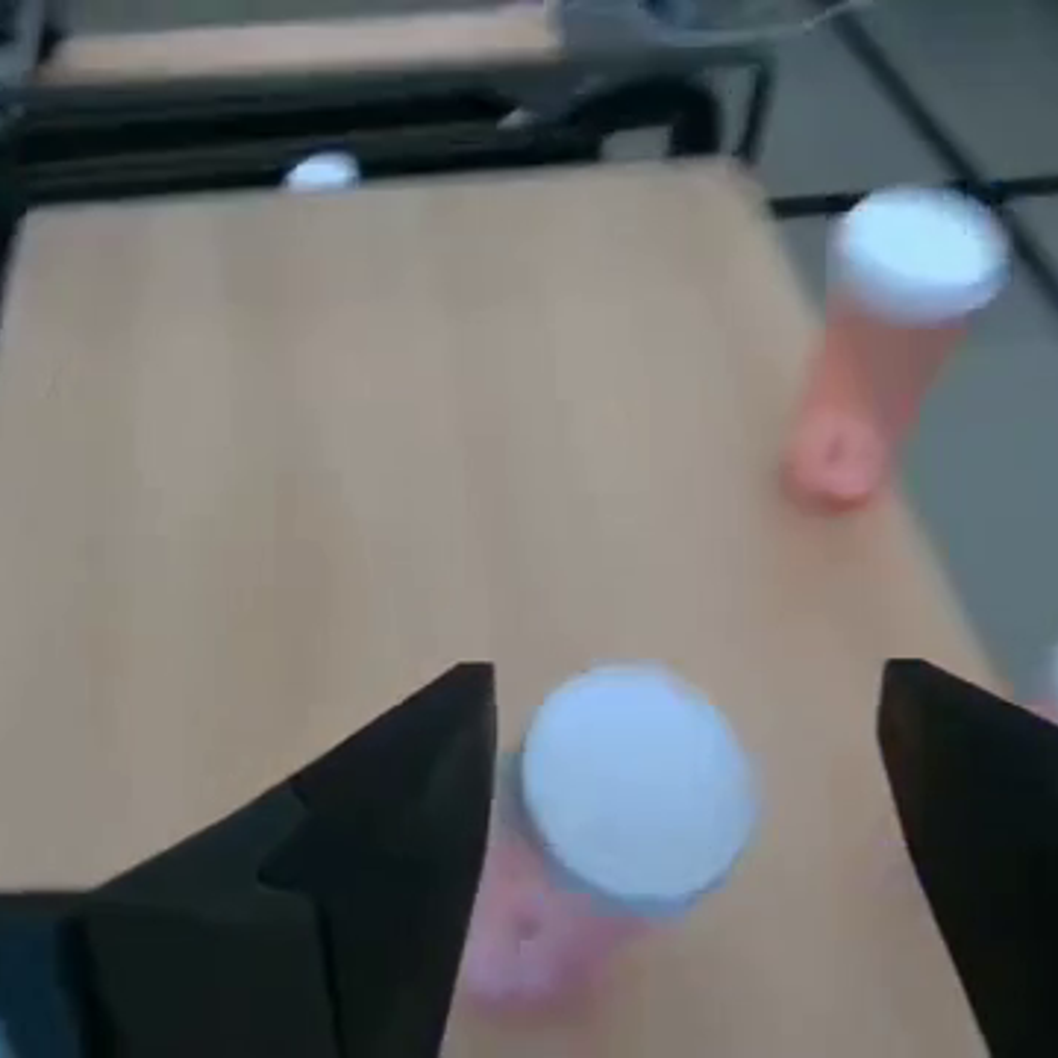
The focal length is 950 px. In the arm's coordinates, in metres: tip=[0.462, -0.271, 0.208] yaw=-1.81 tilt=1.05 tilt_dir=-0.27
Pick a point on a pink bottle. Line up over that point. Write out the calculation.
Pink bottle: pixel (621, 824)
Spot straight below the gripper: (686, 696)
Error right in the picture: about -0.008 m
Error up in the picture: about -0.015 m
Picture right, in the arm's axes = (cos(yaw), sin(yaw)) = (cos(-1.81), sin(-1.81)) = (-0.237, -0.972)
Picture up, in the arm's axes = (-sin(yaw), cos(yaw)) = (0.972, -0.237)
Move = error right * picture right + error up * picture up = -0.008 * (-0.237, -0.972) + (-0.015) * (0.972, -0.237) = (-0.013, 0.011) m
Target = tip + move = (0.462, -0.271) + (-0.013, 0.011) = (0.449, -0.260) m
Distance to move = sqrt((-0.013)^2 + 0.011^2) = 0.017 m
Already lined up (within 0.02 m)? 0.017 < 0.02, so yes
